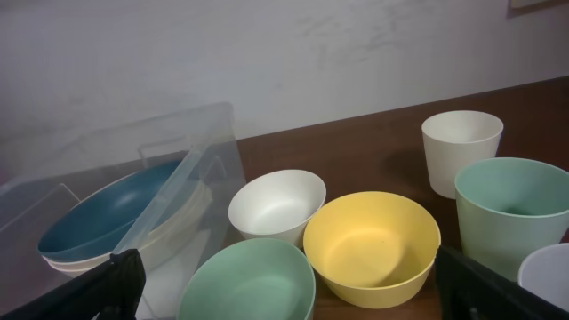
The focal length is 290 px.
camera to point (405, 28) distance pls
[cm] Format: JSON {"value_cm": 51.2}
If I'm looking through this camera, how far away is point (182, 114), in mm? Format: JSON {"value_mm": 427}
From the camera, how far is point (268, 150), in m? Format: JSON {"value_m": 0.569}
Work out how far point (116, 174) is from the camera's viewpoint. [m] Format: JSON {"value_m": 0.489}
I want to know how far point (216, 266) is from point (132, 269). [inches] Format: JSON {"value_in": 8.2}
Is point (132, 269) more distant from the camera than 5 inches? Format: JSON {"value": false}
